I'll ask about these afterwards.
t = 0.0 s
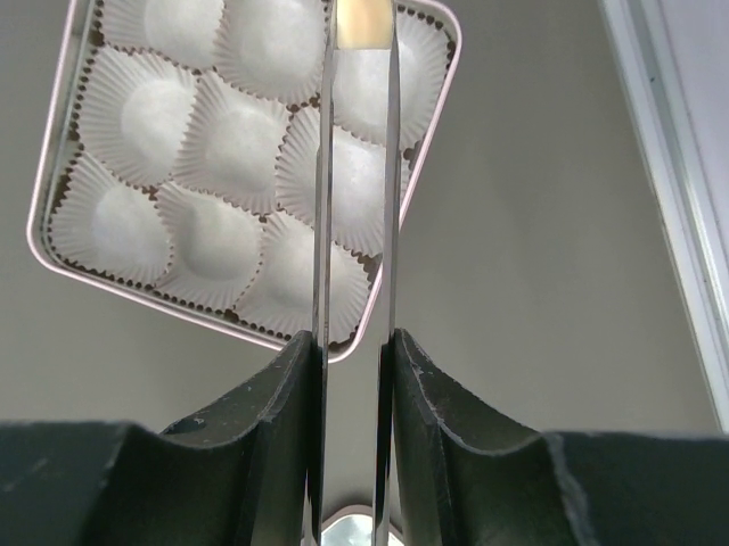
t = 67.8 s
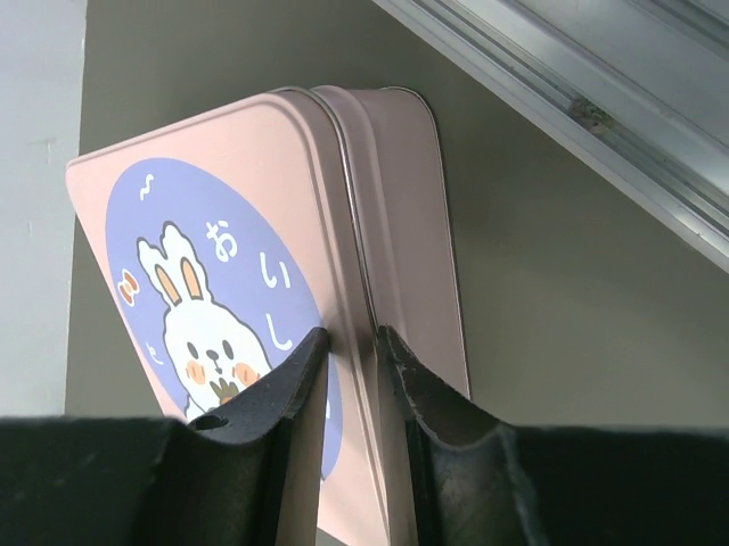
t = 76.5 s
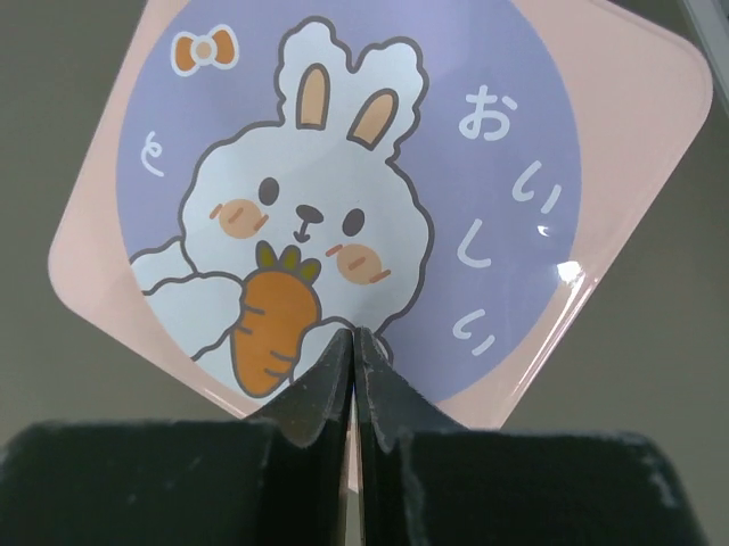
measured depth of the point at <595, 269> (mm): 142
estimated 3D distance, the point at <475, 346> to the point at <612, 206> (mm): 62
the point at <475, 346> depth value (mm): 148
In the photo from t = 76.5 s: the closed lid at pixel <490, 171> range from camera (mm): 142
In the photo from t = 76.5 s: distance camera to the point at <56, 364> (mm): 250
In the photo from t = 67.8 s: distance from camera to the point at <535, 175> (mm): 161
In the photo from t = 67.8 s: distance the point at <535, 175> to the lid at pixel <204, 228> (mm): 123
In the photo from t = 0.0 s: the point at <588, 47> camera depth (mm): 256
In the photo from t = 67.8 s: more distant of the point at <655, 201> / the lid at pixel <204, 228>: lid at pixel <204, 228>
